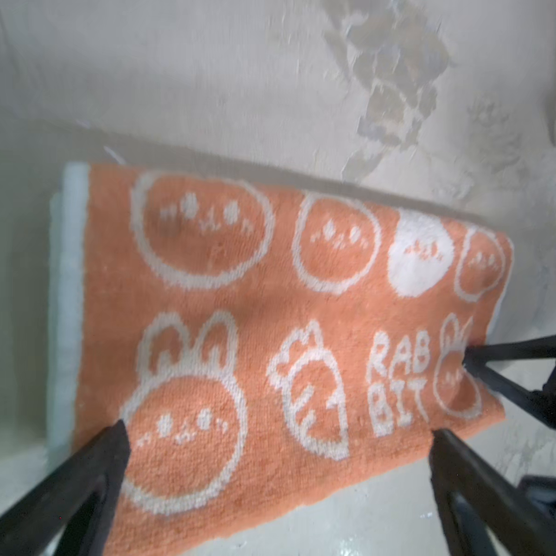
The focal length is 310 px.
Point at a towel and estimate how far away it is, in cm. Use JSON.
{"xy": [265, 321], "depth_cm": 13.1}
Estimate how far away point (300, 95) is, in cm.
14.9
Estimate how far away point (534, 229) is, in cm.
26.8
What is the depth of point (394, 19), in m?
0.17
